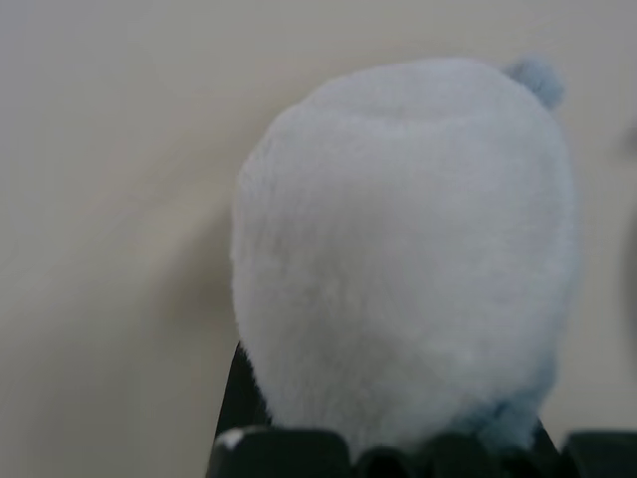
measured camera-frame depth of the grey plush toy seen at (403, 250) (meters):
0.112
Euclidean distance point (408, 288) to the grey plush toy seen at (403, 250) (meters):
0.011
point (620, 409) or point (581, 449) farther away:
point (620, 409)
